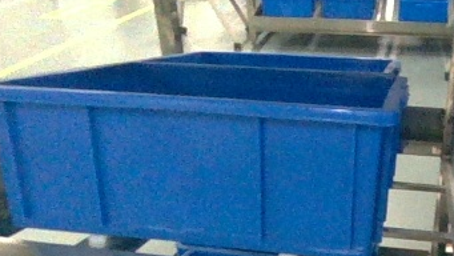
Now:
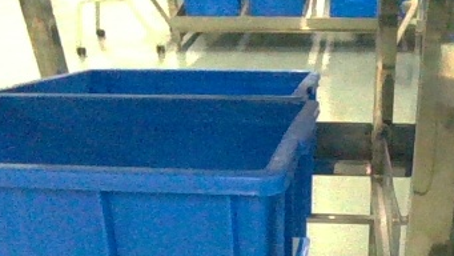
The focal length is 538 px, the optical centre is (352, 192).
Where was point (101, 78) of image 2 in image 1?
[215, 57]
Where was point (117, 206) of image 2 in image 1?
[269, 130]
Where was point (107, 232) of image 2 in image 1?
[260, 150]
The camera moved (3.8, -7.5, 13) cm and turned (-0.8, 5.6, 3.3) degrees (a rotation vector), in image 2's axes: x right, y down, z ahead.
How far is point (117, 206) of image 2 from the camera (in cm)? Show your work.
In image 1: (269, 130)
Lens distortion: small
Without the rotation = (269, 130) rotated by (0.8, -5.6, -3.3) degrees = (210, 128)
Parallax in x = 210 - 117 = 93 px
Pixels from centre = 210 - 352 = -142 px
Depth = (focal length * move right - pixels from centre * move ahead) / parallax = (538 * 3.8 - (-142) * 13) / 93 = (2044.4 - (-1846)) / 93 = 3890.4 / 93 = 41.8 cm
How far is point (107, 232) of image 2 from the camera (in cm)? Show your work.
In image 1: (260, 150)
Lens distortion: small
Without the rotation = (260, 150) rotated by (0.8, -5.6, -3.3) degrees = (202, 148)
Parallax in x = 202 - 107 = 95 px
Pixels from centre = 202 - 352 = -150 px
Depth = (focal length * move right - pixels from centre * move ahead) / parallax = (538 * 3.8 - (-150) * 13) / 95 = (2044.4 - (-1950)) / 95 = 3994.4 / 95 = 42.0 cm
